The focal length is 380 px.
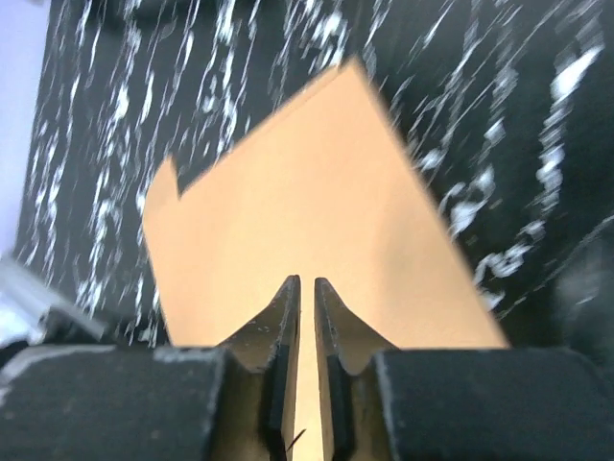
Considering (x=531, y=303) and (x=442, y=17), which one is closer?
(x=531, y=303)

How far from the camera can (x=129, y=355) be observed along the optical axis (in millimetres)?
34

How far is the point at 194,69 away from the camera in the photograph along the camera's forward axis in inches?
16.29

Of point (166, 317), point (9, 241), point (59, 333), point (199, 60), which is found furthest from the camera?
point (9, 241)

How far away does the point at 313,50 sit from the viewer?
33.5 cm

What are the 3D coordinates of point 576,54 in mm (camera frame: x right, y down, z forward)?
(168, -114, 235)

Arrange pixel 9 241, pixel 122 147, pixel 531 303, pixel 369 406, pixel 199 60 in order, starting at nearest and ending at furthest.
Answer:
1. pixel 369 406
2. pixel 531 303
3. pixel 199 60
4. pixel 122 147
5. pixel 9 241

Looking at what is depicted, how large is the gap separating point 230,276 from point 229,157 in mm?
94

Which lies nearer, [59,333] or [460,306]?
[460,306]

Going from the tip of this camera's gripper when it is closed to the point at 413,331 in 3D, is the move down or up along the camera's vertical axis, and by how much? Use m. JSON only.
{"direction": "down", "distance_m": 0.039}

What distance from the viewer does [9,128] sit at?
1.980 ft

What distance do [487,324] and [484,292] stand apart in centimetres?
6.0

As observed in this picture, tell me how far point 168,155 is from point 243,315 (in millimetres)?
240

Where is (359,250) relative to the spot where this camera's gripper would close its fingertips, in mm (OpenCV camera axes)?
(33, -9, 95)

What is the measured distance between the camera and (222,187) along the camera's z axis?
301 millimetres

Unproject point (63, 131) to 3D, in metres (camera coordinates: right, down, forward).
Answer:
(-0.370, -0.155, 0.557)

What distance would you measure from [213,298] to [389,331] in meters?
0.146

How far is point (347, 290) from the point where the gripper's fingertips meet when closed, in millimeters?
104

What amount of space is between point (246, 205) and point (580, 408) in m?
0.271

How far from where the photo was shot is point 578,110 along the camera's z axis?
23.4 centimetres

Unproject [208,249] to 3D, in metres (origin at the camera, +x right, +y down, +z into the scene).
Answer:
(-0.084, 0.012, 0.308)

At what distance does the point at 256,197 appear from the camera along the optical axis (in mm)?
284

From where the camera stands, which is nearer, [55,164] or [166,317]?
[166,317]

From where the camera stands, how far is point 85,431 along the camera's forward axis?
0.097 ft

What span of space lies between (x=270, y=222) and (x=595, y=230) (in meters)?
0.212

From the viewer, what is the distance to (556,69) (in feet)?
0.790

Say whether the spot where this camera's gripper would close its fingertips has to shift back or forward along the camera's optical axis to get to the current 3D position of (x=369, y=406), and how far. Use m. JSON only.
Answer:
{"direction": "back", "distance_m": 0.101}
